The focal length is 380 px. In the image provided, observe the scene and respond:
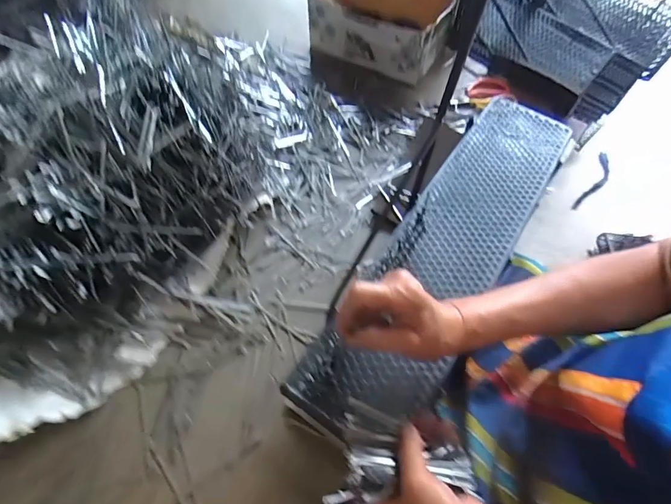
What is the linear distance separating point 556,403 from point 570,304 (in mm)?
91

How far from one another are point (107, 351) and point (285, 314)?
24.0 centimetres

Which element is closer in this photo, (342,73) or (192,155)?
(192,155)

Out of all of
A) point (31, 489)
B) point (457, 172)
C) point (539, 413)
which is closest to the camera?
point (539, 413)

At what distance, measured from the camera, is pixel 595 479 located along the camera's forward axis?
28.1 centimetres

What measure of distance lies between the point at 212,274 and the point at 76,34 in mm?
593

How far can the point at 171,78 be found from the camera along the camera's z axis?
0.545 metres

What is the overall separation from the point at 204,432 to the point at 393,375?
0.243m

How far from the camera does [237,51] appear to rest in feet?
2.709

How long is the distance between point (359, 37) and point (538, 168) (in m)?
0.449

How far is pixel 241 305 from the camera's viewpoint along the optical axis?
0.544 m

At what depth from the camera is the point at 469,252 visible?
19.99 inches

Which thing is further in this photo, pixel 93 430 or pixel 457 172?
pixel 457 172

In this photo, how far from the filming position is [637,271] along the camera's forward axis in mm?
355

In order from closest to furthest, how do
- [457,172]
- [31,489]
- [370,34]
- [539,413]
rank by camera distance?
1. [539,413]
2. [31,489]
3. [457,172]
4. [370,34]

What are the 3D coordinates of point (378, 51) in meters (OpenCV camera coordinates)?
(0.089, -0.417, 0.787)

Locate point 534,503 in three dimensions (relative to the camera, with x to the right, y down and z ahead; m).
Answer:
(0.169, 0.214, 0.325)

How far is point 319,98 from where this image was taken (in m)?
0.756

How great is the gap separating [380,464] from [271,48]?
0.864 meters

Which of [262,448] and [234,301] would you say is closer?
[262,448]

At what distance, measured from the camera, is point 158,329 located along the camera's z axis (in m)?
0.520

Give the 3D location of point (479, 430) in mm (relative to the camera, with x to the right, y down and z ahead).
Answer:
(178, 221, 471)

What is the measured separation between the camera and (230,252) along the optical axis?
0.586 metres
